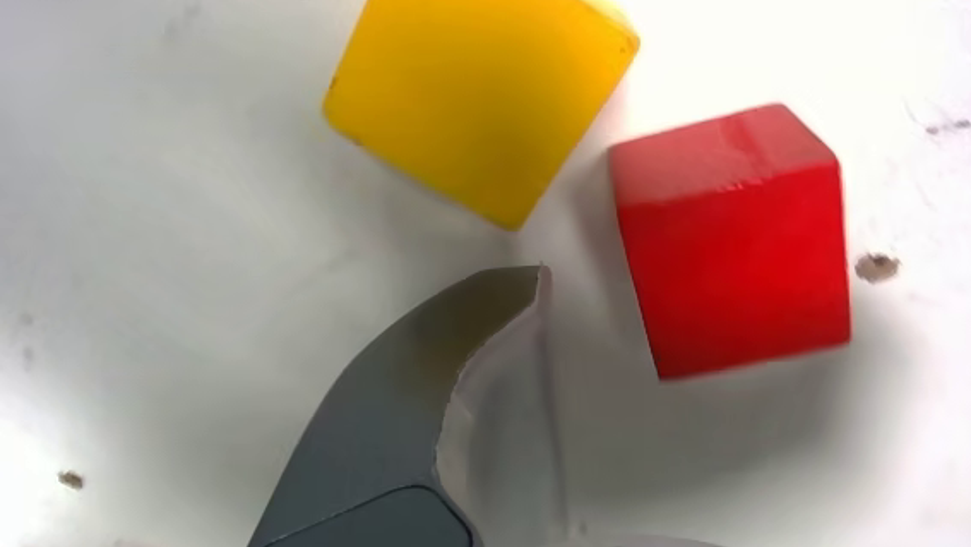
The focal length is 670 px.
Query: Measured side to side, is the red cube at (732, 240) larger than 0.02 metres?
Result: Yes.
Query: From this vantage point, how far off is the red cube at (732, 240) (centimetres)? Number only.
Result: 12.0
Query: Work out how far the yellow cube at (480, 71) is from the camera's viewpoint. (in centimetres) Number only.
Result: 10.8
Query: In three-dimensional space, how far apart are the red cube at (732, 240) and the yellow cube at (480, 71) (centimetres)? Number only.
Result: 5.2
